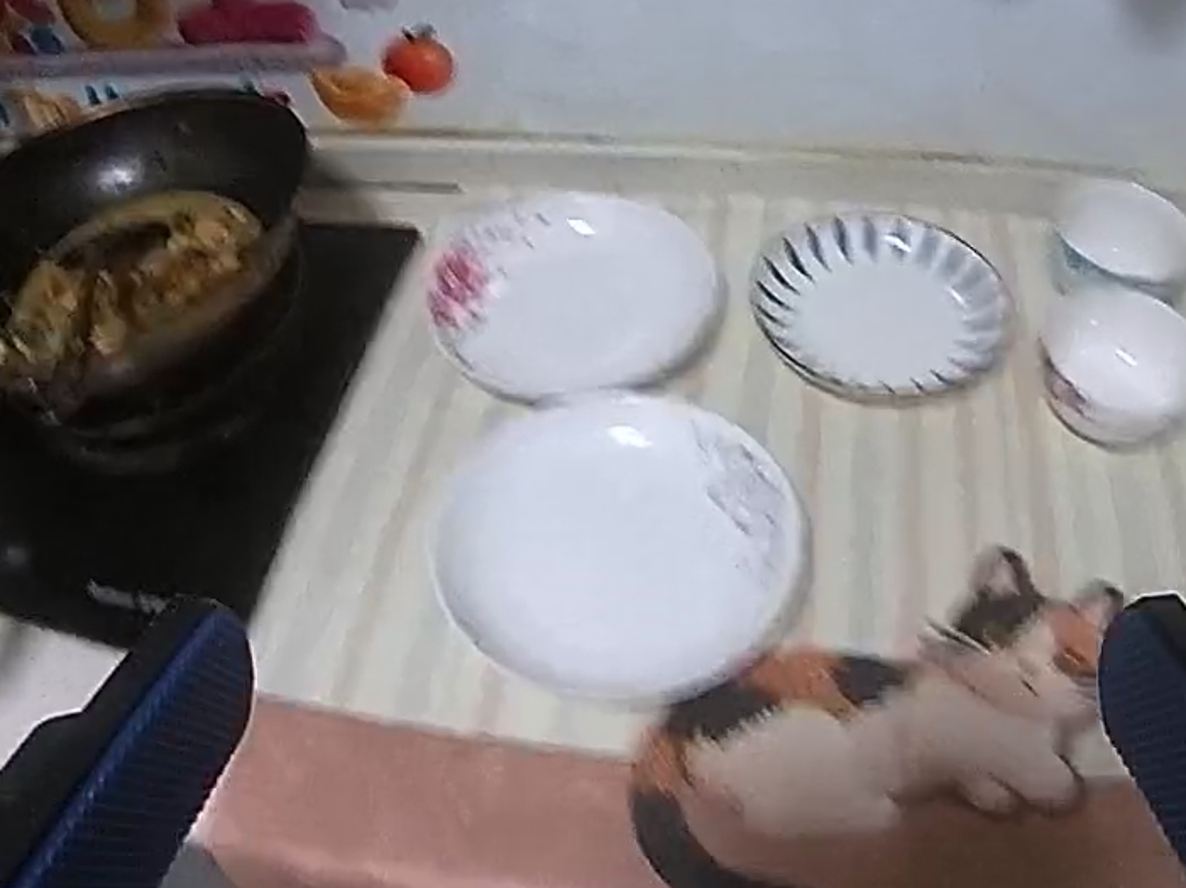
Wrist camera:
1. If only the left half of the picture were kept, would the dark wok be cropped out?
no
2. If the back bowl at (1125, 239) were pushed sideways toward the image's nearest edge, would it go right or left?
right
